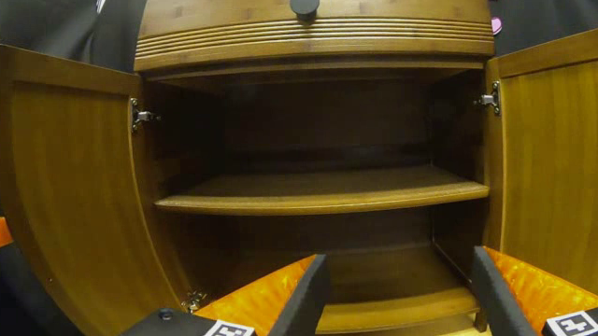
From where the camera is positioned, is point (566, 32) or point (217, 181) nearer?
point (217, 181)

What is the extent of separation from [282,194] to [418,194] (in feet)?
0.734

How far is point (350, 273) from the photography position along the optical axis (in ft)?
2.382

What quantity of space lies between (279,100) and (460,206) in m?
0.571

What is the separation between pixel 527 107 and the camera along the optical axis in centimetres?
29.8

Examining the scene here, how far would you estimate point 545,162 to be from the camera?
279 mm

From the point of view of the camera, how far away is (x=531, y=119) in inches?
11.62

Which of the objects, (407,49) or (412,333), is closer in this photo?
(407,49)

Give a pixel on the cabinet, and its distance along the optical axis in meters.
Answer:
(316, 19), 0.383 meters

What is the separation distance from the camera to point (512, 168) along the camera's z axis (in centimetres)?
35.0

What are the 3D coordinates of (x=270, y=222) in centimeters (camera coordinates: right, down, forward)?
(-9.2, 18.7, 89.8)

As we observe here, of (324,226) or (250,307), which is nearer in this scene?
(250,307)

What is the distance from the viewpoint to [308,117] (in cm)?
82.8

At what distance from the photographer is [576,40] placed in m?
0.184

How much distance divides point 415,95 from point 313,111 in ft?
0.967

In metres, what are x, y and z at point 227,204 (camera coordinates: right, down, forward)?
(-0.117, 0.068, 0.471)

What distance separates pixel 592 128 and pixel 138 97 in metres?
0.631

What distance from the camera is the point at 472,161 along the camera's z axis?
48.3 centimetres
